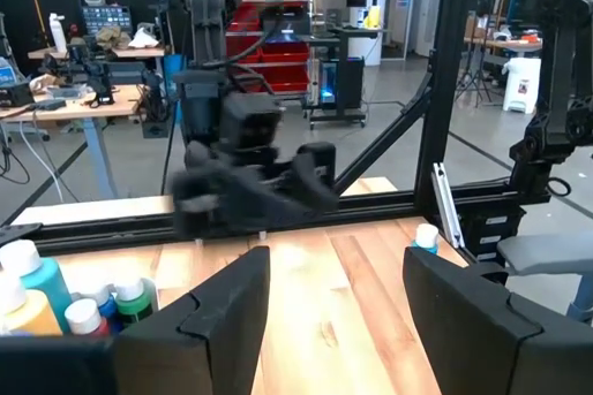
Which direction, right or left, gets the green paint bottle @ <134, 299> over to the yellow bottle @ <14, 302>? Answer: left
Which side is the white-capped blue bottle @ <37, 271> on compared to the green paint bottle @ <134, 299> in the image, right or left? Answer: left
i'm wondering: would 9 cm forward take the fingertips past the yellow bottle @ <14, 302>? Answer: no
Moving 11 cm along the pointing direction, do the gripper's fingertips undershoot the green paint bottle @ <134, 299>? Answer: yes
